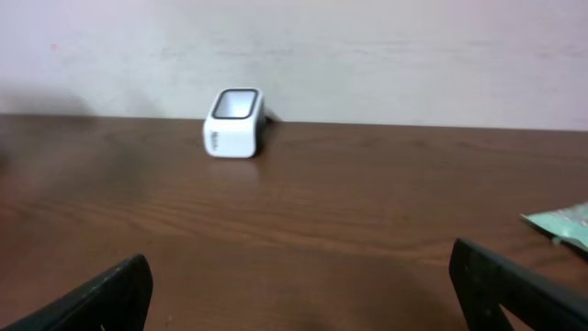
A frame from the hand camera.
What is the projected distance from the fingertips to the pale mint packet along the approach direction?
Along where the gripper points, the separation between its tips and the pale mint packet is 18.9 cm.
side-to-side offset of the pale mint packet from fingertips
Relative to the jaws, the side-to-side position of the pale mint packet is 28.7 cm right.
